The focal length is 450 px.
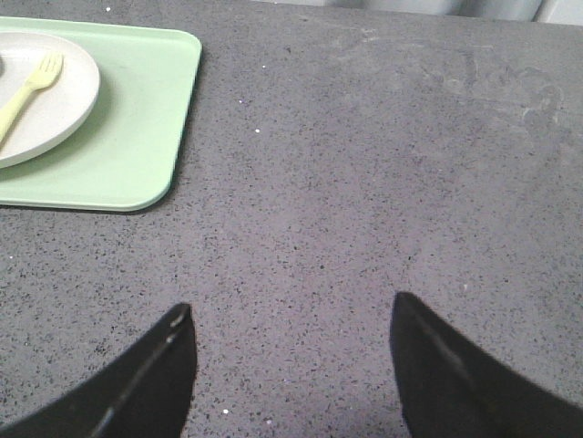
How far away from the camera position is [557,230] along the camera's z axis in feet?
1.303

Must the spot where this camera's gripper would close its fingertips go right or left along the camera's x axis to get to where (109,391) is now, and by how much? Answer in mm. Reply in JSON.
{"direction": "left", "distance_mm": 32}

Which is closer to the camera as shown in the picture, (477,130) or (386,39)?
(477,130)

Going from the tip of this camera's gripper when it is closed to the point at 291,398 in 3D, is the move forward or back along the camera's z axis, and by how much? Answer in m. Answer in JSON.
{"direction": "forward", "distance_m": 0.175}

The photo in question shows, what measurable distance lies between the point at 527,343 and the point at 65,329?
0.327 metres

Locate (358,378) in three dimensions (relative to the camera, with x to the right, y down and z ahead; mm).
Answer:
(47, 114, 303)

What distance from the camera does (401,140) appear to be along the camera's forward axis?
456 millimetres

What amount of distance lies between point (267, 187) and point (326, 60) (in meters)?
0.215

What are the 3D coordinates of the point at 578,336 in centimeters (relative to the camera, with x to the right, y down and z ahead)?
(21.5, 9.4, 33.4)

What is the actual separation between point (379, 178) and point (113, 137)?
25.3 centimetres

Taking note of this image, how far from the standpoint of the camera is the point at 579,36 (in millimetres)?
617

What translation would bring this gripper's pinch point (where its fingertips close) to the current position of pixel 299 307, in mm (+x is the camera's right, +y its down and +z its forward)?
(5, 41, 215)

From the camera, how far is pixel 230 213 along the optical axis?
382 millimetres

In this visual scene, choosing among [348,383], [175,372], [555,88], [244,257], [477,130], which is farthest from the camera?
[555,88]

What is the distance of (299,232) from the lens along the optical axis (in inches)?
14.75

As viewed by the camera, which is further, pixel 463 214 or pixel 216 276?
pixel 463 214

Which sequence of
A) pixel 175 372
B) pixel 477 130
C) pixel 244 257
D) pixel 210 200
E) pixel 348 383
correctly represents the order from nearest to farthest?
pixel 175 372 → pixel 348 383 → pixel 244 257 → pixel 210 200 → pixel 477 130

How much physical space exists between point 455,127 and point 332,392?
0.310 metres

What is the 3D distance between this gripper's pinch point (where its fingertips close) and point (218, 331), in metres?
0.213

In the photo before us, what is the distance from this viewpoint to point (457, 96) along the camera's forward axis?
0.509m

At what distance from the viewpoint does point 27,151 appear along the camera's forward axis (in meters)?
0.376

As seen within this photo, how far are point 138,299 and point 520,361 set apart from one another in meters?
0.276

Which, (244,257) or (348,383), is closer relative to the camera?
(348,383)

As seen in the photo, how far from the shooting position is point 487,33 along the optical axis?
23.70 inches

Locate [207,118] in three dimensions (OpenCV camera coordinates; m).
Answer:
(-0.082, -0.091, 0.455)

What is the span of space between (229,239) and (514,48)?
46.3 cm

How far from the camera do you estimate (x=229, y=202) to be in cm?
38.9
